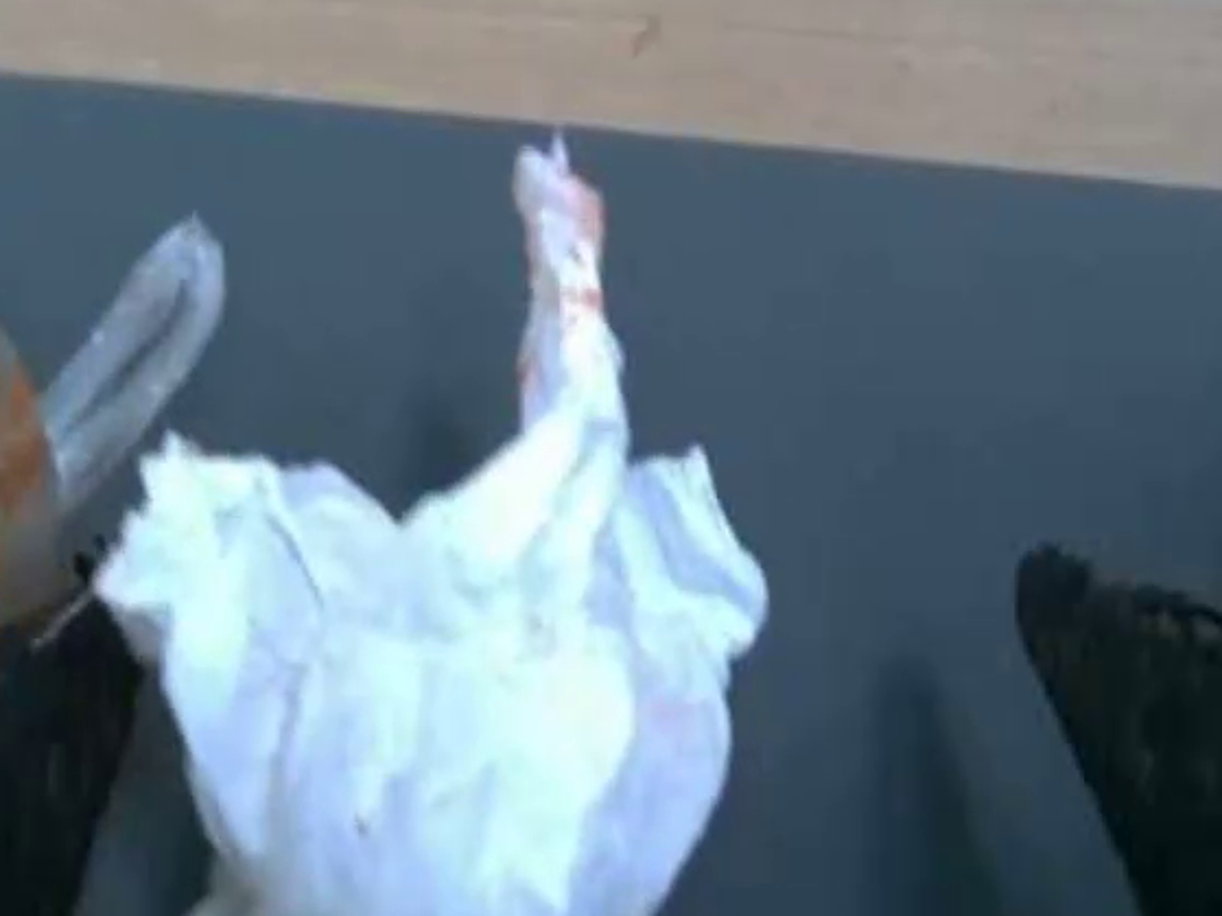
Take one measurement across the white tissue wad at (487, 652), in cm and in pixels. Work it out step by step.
Actual size ≈ 6.4 cm
Endpoints: (110, 560), (728, 711)
Size in the image = √((728 - 110)² + (711 - 560)²) = 636 px
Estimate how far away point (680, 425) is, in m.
0.161
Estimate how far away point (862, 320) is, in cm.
17.8
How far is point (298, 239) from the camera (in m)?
0.183
